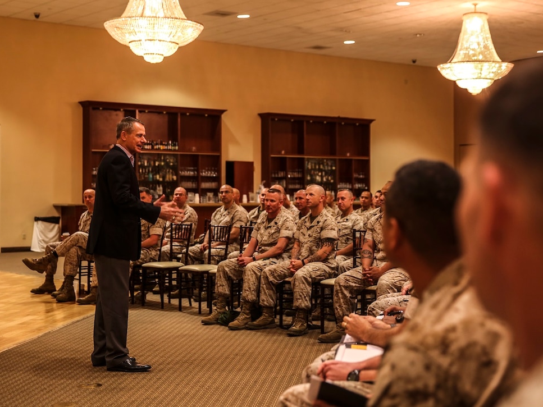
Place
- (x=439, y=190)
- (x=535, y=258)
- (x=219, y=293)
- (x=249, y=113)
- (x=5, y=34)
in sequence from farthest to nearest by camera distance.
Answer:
(x=249, y=113), (x=5, y=34), (x=219, y=293), (x=439, y=190), (x=535, y=258)

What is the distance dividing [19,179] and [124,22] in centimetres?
545

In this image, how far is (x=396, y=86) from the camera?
673 inches

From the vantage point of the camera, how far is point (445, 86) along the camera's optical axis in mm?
17918

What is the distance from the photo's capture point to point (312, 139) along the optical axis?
15946mm

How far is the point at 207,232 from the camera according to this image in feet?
30.2

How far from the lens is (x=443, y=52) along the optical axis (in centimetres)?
1571

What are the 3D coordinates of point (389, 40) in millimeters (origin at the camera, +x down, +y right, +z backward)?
(-3354, 2432, -14300)

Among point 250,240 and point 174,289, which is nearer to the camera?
point 250,240

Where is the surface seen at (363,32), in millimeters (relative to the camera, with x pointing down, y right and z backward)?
(-3320, 1775, -13516)

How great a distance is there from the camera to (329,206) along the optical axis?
10.4 metres

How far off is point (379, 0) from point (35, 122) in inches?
258

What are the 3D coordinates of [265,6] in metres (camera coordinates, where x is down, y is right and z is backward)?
(-3.26, -0.10, -11.55)

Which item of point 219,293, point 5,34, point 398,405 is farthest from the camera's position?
point 5,34

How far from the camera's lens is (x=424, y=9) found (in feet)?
38.2

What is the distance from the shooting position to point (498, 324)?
3.67 ft

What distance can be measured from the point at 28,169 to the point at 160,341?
801 cm

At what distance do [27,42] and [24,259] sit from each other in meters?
5.55

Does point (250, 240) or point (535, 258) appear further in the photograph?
point (250, 240)

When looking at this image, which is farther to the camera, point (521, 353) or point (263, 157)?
point (263, 157)

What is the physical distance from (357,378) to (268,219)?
4.89 meters

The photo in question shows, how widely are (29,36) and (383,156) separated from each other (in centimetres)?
844

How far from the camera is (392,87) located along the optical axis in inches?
671
